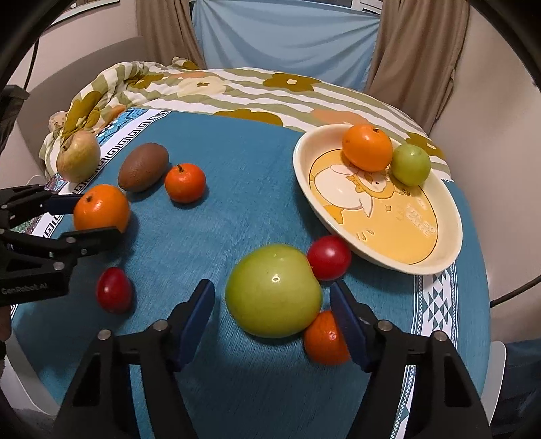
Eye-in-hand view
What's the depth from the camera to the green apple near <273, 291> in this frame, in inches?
4.0

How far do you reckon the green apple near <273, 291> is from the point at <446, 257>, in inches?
6.2

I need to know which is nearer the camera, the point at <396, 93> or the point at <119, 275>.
point at <119, 275>

